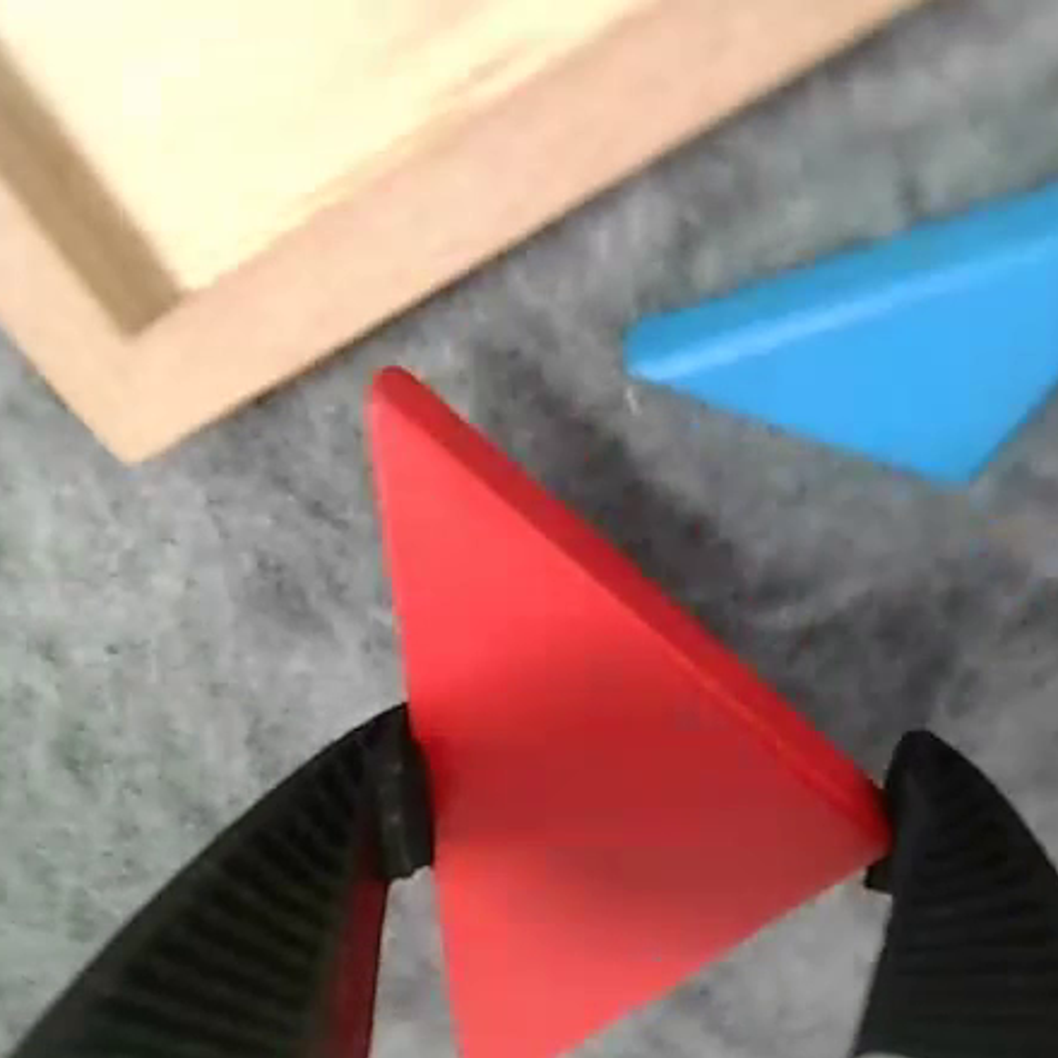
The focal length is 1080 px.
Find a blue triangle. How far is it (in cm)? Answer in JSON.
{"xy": [955, 323], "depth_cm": 9.1}
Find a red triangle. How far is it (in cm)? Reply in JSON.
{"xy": [571, 700], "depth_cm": 10.6}
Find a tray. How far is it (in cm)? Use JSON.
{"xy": [258, 313], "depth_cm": 9.7}
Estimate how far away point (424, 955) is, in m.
0.15
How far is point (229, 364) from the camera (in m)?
0.10
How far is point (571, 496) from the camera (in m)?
0.12
